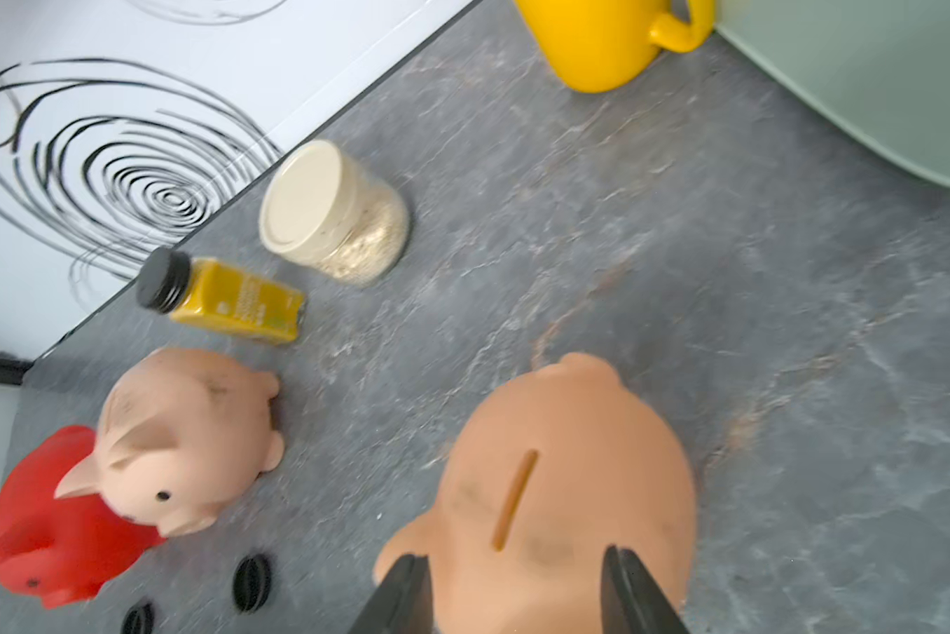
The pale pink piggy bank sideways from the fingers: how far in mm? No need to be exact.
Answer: left 209
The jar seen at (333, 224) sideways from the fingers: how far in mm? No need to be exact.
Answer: left 118
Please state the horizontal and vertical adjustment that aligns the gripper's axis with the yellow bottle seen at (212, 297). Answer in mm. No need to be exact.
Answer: left 215, down 55
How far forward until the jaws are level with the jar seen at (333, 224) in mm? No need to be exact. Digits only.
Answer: 229
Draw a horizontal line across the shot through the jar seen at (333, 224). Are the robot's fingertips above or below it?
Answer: below
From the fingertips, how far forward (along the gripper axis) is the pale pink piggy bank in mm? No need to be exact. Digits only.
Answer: 169
